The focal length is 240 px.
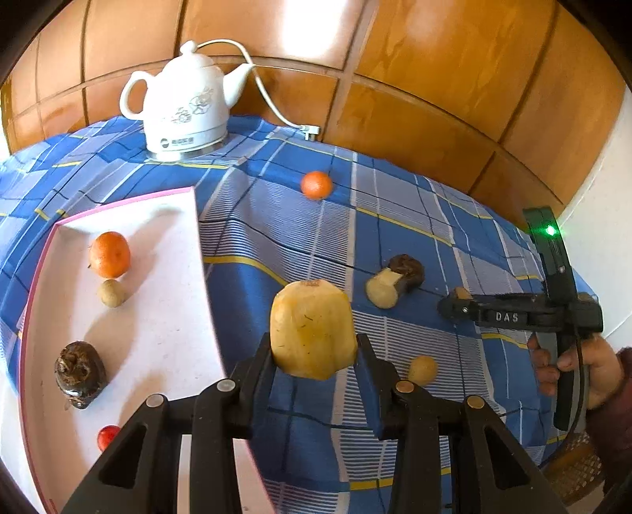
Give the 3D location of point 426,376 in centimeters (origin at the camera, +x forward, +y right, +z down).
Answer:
(17.0, 9.1, 8.2)

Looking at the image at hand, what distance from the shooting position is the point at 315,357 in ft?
0.314

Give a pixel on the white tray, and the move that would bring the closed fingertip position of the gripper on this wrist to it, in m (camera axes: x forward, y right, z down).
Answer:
(166, 316), offset (0.032, -0.116, -0.003)

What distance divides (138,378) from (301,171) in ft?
1.088

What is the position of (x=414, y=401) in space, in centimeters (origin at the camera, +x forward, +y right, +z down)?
(6.7, 3.3, 4.1)

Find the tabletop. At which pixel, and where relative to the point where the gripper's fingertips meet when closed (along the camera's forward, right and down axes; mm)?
[276,221], offset (130, -41, -94)

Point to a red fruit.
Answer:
(107, 437)

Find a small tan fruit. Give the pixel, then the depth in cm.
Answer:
(111, 292), 14.1 cm

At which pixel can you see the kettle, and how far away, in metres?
[185,106], 0.246 metres

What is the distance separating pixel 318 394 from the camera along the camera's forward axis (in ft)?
0.519

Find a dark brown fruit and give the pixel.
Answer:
(80, 369)

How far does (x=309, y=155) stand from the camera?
1.263 feet

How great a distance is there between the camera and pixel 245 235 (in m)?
0.215

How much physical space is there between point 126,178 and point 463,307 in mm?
460

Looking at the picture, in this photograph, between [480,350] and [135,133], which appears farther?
[135,133]

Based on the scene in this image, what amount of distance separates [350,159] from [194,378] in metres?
0.425

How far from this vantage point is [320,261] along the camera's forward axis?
242 mm

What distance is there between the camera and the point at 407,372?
0.615 feet

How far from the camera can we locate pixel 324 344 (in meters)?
0.097

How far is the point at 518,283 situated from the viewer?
33.3 cm

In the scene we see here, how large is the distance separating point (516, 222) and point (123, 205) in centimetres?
87.7

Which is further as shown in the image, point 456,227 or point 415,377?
point 456,227

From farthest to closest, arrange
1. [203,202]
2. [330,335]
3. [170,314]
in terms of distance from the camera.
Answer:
[203,202] → [170,314] → [330,335]
